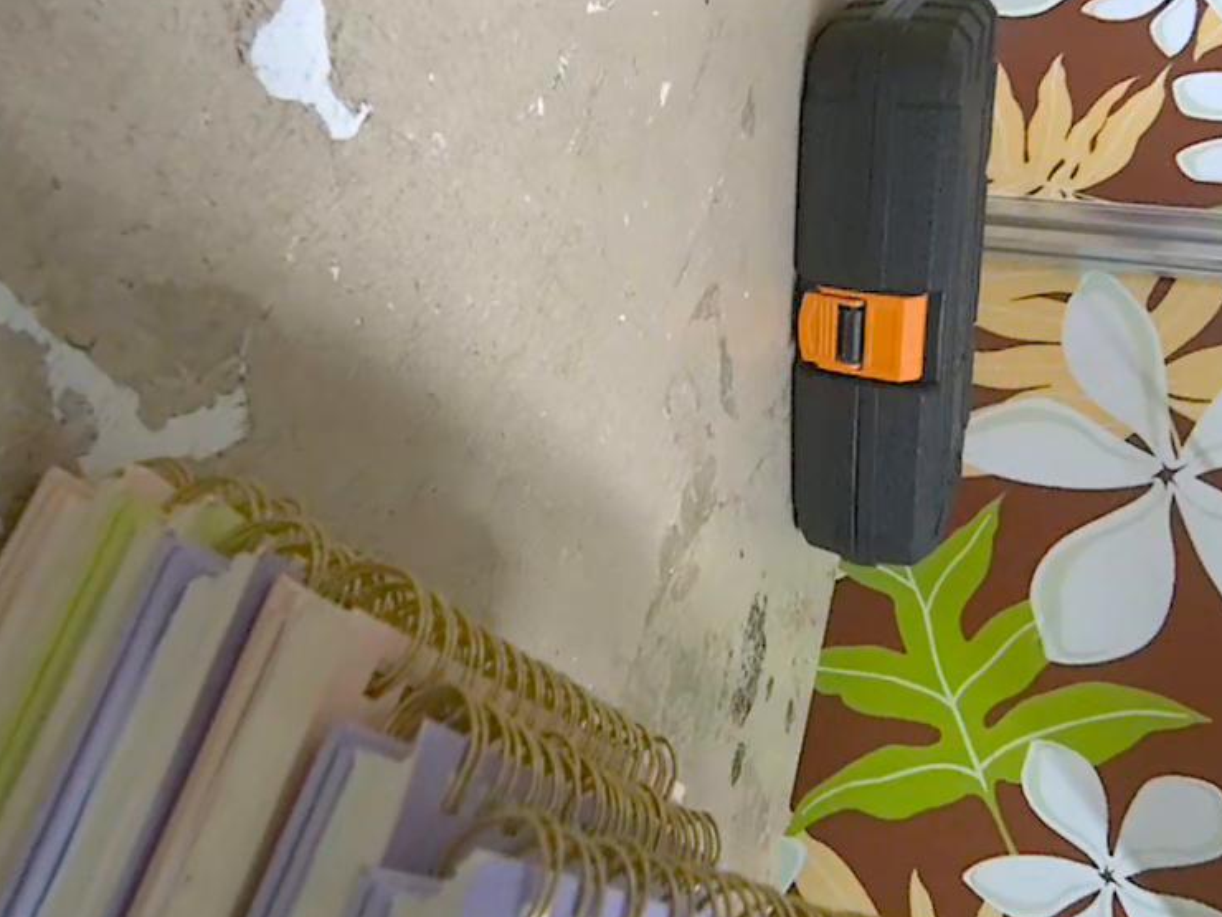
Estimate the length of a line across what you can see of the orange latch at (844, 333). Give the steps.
Actual size: about 5.5 cm
Edge pixels: (798, 329), (925, 340)
Apparent size = sqrt((925 - 798)^2 + (340 - 329)^2) = 127 px
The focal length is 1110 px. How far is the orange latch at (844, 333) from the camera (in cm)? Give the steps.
Distance = focal length * actual size / apparent size = 1110 * 5.5 / 127 = 48.1 cm
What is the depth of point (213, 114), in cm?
17.1
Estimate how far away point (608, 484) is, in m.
0.332
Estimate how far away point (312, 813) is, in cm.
12.1
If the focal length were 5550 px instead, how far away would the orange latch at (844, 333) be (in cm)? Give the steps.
Distance = focal length * actual size / apparent size = 5550 * 5.5 / 127 = 240.4 cm
